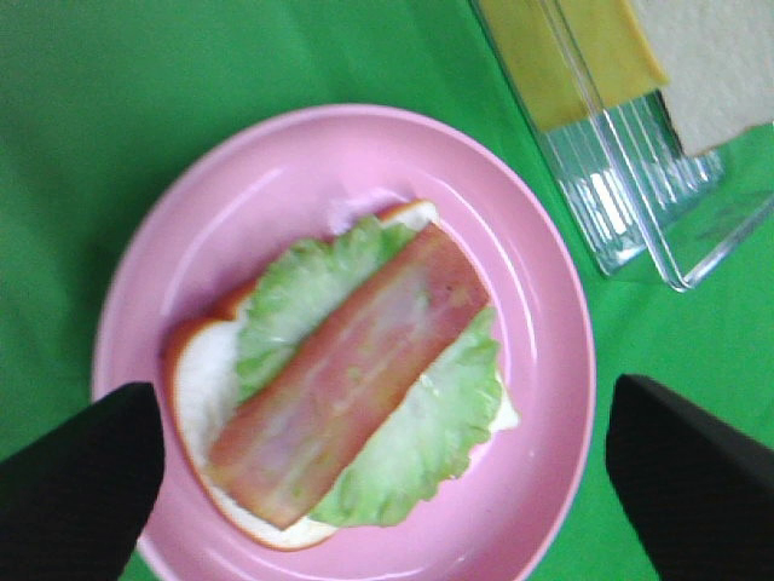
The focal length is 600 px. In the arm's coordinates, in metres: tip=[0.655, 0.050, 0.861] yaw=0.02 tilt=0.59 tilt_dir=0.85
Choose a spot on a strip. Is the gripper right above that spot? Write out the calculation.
Strip: pixel (286, 444)
Where the gripper would land: (261, 365)
Error right in the picture ≈ 0.008 m
Error up in the picture ≈ -0.027 m
Picture right, in the arm's axes = (cos(yaw), sin(yaw)) = (cos(0.02), sin(0.02)) = (1.000, 0.020)
Picture up, in the arm's axes = (-sin(yaw), cos(yaw)) = (-0.020, 1.000)
Move = error right × picture right + error up × picture up = 0.008 × (1.000, 0.020) + (-0.027) × (-0.020, 1.000) = (0.009, -0.027) m
New position = tip + move = (0.655, 0.050) + (0.009, -0.027) = (0.664, 0.023) m
Length of the move = √(0.009² + (-0.027)²) = 0.028 m
Lined up (within 0.02 m)? 0.028 ≥ 0.02, so no
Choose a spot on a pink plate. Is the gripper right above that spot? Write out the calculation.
Pink plate: pixel (299, 174)
Where the gripper would land: (261, 365)
Error right in the picture ≈ 0.016 m
Error up in the picture ≈ 0.073 m
Picture right, in the arm's axes = (cos(yaw), sin(yaw)) = (cos(0.02), sin(0.02)) = (1.000, 0.020)
Picture up, in the arm's axes = (-sin(yaw), cos(yaw)) = (-0.020, 1.000)
Move = error right × picture right + error up × picture up = 0.016 × (1.000, 0.020) + 0.073 × (-0.020, 1.000) = (0.015, 0.073) m
New position = tip + move = (0.655, 0.050) + (0.015, 0.073) = (0.670, 0.123) m
Length of the move = √(0.015² + 0.073²) = 0.075 m
Lined up (within 0.02 m)? 0.075 ≥ 0.02, so no
